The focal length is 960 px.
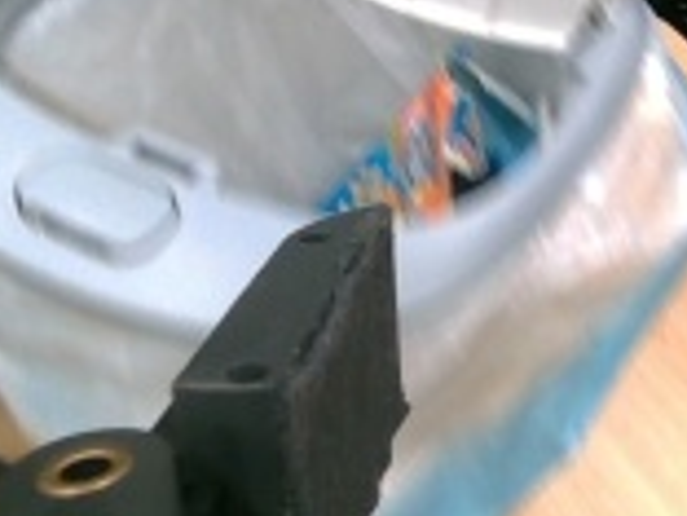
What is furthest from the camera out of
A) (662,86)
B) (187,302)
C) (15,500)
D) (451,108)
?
(451,108)

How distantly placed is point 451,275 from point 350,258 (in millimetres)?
144

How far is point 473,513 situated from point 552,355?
5.1 cm

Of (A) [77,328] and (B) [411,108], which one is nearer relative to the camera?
(A) [77,328]

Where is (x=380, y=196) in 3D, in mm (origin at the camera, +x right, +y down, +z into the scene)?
(16, -24, 382)

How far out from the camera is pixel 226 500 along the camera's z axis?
75mm

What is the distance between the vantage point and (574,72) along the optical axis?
0.303 meters

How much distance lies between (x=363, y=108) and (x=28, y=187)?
18.1cm

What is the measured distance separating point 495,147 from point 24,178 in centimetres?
16.0

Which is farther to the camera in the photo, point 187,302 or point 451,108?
point 451,108

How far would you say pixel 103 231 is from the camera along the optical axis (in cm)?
24.2

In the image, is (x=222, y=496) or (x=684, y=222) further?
(x=684, y=222)

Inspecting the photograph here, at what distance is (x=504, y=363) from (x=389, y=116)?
168mm

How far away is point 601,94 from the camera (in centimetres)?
26.5

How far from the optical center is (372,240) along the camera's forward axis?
0.311 ft

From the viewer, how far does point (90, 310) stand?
241mm

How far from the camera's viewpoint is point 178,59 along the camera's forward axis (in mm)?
364

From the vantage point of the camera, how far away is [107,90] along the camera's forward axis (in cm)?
34.2

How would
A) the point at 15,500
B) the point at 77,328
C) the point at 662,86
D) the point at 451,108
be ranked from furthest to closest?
the point at 451,108 → the point at 662,86 → the point at 77,328 → the point at 15,500

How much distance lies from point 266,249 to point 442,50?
0.506ft

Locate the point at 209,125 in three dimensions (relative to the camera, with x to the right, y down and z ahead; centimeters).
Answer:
(-4.8, -5.0, 38.1)

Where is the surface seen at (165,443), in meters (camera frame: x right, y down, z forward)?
(-0.012, 0.013, 0.073)

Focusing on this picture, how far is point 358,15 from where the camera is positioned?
0.377 metres
